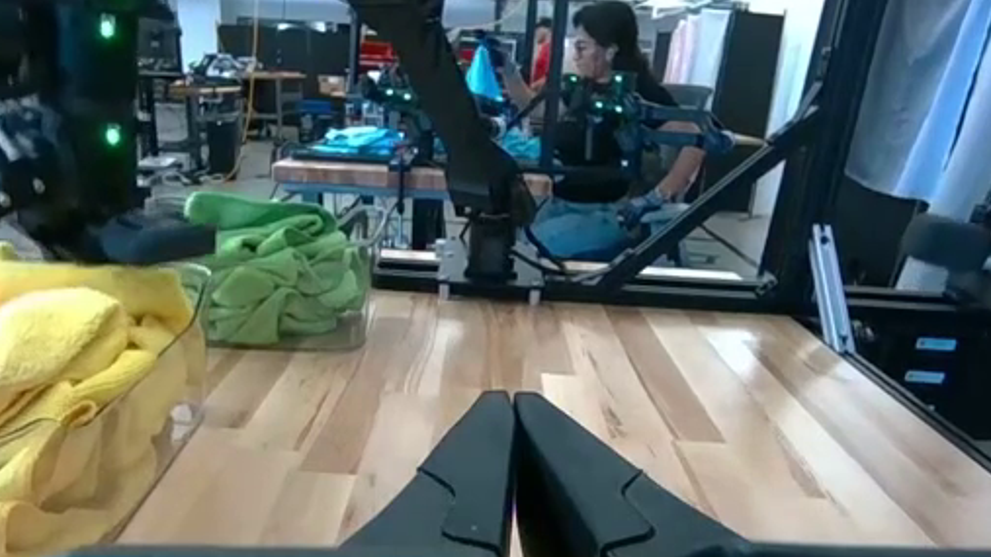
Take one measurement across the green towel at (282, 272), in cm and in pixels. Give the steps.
Physical span ≈ 12.8 cm
Opposite edges: (270, 203), (294, 335)
Span in pixels = √((294 - 270)² + (335 - 203)²) = 134 px
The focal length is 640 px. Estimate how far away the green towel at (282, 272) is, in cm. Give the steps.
Depth = focal length × physical span / span in pixels = 640 × 12.8 / 134 = 61.1 cm
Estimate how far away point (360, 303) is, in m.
0.633
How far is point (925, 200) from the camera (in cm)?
273.5
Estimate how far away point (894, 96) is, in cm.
295.3
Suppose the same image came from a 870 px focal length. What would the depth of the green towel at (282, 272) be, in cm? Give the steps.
Depth = focal length × physical span / span in pixels = 870 × 12.8 / 134 = 83.1 cm
